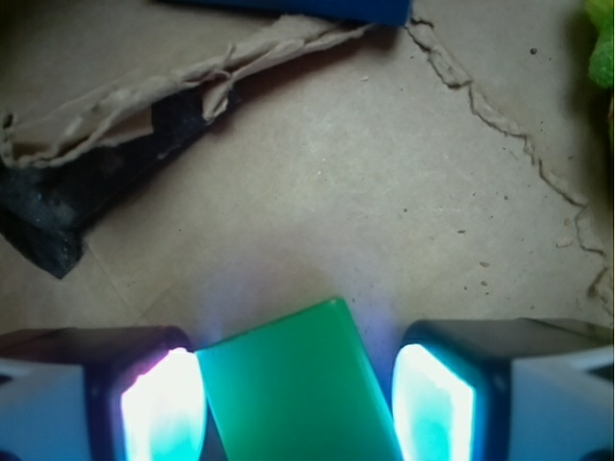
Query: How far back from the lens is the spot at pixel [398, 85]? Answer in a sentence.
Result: The z-distance from the camera to the spot at pixel [398, 85] is 7.2 cm.
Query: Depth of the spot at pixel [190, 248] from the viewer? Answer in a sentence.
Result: The camera's distance to the spot at pixel [190, 248] comes out to 7.4 cm.
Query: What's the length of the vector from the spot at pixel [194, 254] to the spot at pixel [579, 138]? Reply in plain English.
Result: Straight-line distance, the spot at pixel [194, 254] to the spot at pixel [579, 138]: 9.2 cm.
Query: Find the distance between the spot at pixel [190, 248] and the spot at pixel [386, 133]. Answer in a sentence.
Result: The distance from the spot at pixel [190, 248] to the spot at pixel [386, 133] is 5.2 cm.
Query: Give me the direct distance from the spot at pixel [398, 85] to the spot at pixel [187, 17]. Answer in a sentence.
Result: Going straight from the spot at pixel [398, 85] to the spot at pixel [187, 17] covers 5.6 cm.
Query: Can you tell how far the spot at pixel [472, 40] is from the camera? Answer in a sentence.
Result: The depth of the spot at pixel [472, 40] is 7.1 cm.
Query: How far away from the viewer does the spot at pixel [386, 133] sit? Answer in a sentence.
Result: The z-distance from the camera to the spot at pixel [386, 133] is 7.1 cm.
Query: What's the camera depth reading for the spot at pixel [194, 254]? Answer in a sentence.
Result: The spot at pixel [194, 254] is at a depth of 7.4 cm.
